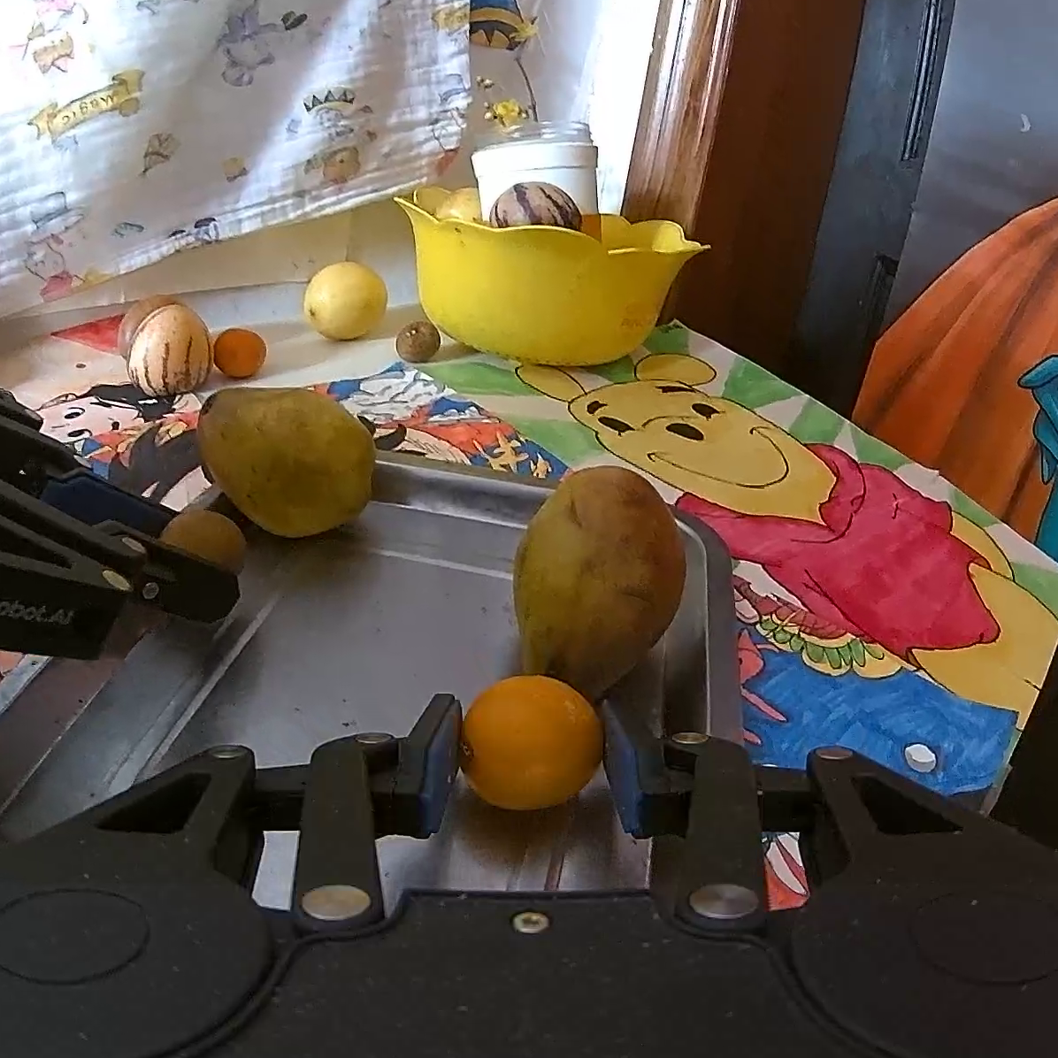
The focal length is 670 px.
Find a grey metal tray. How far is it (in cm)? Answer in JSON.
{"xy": [344, 631], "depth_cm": 20.6}
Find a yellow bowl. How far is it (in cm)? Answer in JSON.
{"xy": [546, 295], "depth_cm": 37.0}
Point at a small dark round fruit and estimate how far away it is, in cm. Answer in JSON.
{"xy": [531, 203], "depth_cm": 33.0}
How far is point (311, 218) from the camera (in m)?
0.41
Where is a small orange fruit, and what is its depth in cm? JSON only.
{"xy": [531, 743], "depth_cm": 13.2}
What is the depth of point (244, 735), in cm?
16.6
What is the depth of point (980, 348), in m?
0.50
